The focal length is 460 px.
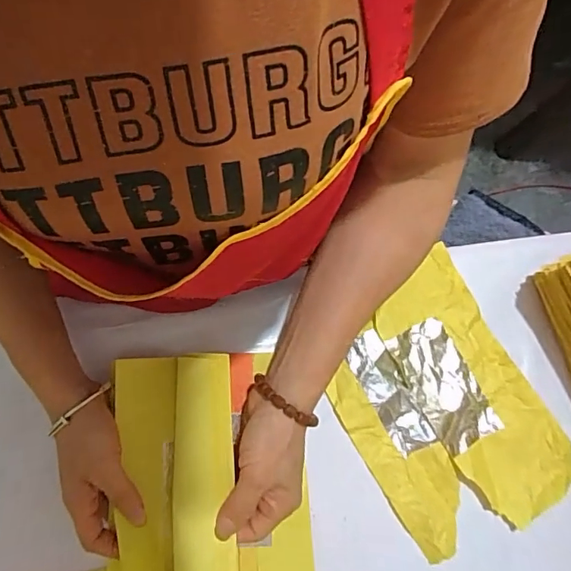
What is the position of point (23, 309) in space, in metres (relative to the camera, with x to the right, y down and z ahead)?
(-0.196, 0.018, 0.324)

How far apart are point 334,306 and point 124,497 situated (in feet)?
0.677

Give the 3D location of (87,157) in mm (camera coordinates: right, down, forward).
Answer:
(-75, -49, 163)

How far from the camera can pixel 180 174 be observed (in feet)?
0.573

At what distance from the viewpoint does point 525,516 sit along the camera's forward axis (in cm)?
42.7

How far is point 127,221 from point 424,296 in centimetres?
33.1

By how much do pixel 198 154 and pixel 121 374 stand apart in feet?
0.827

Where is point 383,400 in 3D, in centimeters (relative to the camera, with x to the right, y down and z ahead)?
(7.9, 9.5, 42.6)

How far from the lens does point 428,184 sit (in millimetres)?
325

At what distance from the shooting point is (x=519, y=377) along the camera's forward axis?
1.479 ft

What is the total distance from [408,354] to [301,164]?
297mm

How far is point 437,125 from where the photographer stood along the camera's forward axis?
0.902 ft

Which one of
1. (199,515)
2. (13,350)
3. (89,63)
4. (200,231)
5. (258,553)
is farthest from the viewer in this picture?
(258,553)

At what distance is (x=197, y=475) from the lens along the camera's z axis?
359mm

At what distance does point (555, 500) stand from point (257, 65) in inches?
17.21

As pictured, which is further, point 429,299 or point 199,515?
point 429,299

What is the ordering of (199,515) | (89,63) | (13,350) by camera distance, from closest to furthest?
(89,63) → (13,350) → (199,515)

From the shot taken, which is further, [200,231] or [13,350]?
[13,350]

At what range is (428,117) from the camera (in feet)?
0.878

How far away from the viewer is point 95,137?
160 mm

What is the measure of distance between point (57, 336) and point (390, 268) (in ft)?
0.839

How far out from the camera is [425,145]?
1.034 feet
